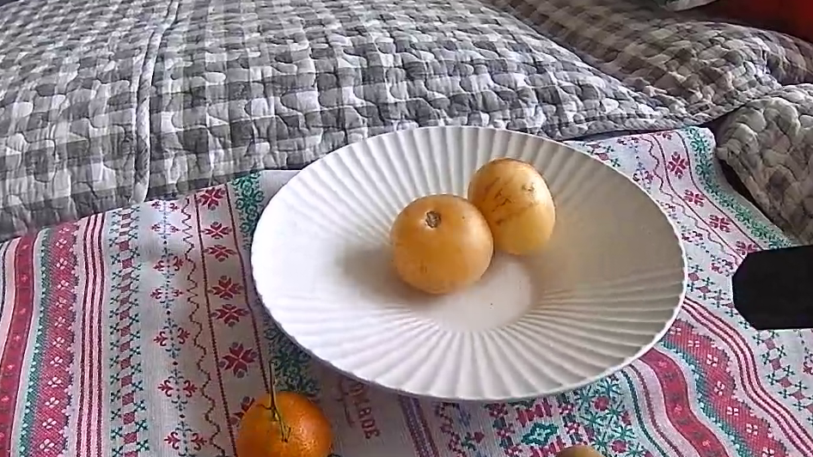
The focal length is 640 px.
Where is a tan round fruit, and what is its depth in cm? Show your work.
Pixel: (440, 237)
Edges: (392, 254), (491, 233)
Size in pixels = √((491 − 392)² + (254 − 233)²) = 101 px
Real size ≈ 5.0 cm
Distance from the camera = focal length × real size ÷ size in pixels = 640 × 5.0 ÷ 101 = 31.7 cm
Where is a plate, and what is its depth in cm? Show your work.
Pixel: (554, 318)
Edges: (253, 263), (683, 263)
Size in pixels = 683 − 253 = 430 px
Real size ≈ 20.7 cm
Distance from the camera = focal length × real size ÷ size in pixels = 640 × 20.7 ÷ 430 = 30.8 cm
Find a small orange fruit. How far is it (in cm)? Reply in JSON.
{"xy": [287, 442], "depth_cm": 23.5}
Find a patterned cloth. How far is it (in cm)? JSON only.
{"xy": [34, 376], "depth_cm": 27.5}
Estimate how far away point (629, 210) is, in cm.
33.9
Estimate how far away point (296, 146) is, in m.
0.397
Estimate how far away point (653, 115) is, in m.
0.437
